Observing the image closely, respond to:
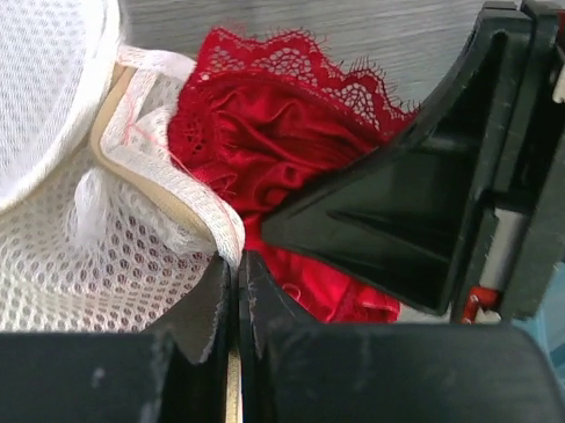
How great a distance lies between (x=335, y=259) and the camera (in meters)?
0.181

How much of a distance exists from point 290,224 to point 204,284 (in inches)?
2.92

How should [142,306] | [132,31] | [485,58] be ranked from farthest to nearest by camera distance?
[132,31], [142,306], [485,58]

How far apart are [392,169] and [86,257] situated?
0.366ft

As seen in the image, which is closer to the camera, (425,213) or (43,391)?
(43,391)

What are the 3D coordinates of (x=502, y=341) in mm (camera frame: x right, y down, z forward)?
(16, 10, 35)

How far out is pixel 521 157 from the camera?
13.3 cm

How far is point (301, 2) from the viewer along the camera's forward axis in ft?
0.852

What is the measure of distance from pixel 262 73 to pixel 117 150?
5.7cm

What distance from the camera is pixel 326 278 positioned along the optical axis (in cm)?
18.8

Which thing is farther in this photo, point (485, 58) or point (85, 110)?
point (85, 110)

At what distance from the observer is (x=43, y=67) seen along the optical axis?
166mm

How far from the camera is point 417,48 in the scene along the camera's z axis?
1.009 feet

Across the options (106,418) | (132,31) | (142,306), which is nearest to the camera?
(106,418)

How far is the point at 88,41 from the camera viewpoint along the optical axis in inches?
6.47

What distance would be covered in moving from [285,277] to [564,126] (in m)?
0.111

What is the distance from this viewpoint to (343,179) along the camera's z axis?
16.6 centimetres

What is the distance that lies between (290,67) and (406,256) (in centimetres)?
8.1

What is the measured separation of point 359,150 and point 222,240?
0.230 ft

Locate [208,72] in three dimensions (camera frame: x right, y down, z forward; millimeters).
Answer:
(-26, -49, 157)

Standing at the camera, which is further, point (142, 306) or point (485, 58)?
point (142, 306)

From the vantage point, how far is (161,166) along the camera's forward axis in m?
0.148

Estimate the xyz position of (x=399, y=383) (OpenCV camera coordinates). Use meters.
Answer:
(0.008, 0.012, 0.032)
